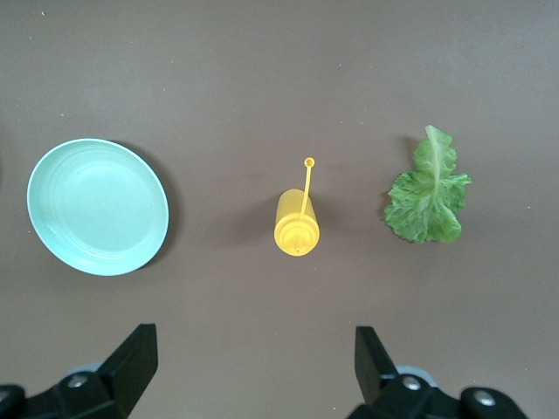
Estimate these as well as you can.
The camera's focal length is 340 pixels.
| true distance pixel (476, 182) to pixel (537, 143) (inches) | 3.7 |
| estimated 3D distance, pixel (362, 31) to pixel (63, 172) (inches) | 17.7 |
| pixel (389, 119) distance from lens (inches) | 18.1 |
